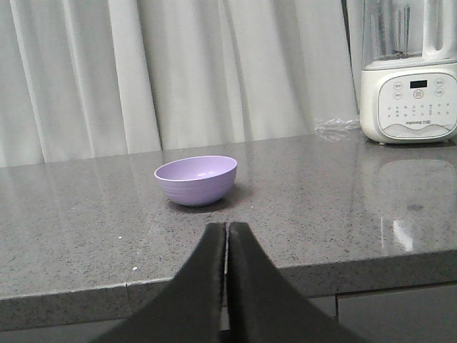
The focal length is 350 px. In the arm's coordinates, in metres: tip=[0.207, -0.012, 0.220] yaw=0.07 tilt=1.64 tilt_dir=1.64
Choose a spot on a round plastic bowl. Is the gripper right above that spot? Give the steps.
Round plastic bowl: at (194, 181)
Where the gripper would land: below the image
Error right in the image ≈ -0.051 m
Error up in the image ≈ 0.369 m
Image right, in the arm's axes = (cos(yaw), sin(yaw)) = (cos(0.07), sin(0.07)) = (0.998, 0.070)
Image up, in the arm's axes = (-sin(yaw), cos(yaw)) = (-0.070, 0.998)
Move = error right × image right + error up × image up = -0.051 × (0.998, 0.070) + 0.369 × (-0.070, 0.998) = (-0.077, 0.365) m
Goal = tip + move = (0.207, -0.012) + (-0.077, 0.365) = (0.130, 0.353) m
Length of the move = √((-0.077)² + 0.365²) = 0.373 m
Lined up (within 0.02 m)? 0.373 ≥ 0.02, so no
